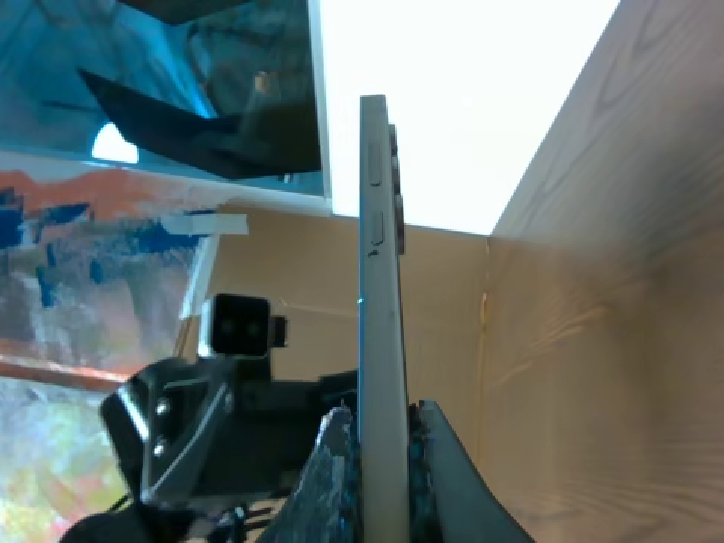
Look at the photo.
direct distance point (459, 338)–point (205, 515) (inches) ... 28.5
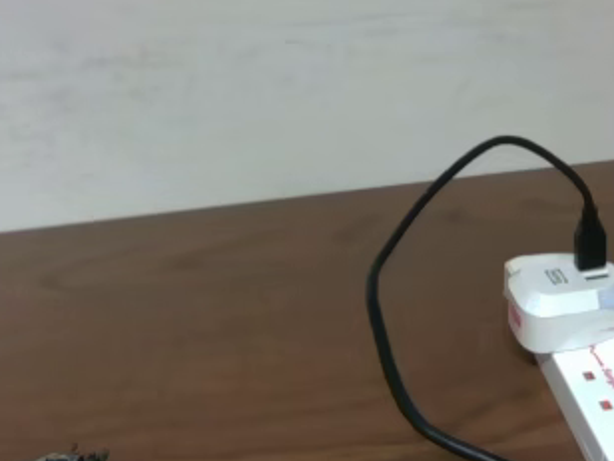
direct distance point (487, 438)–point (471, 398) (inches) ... 1.2
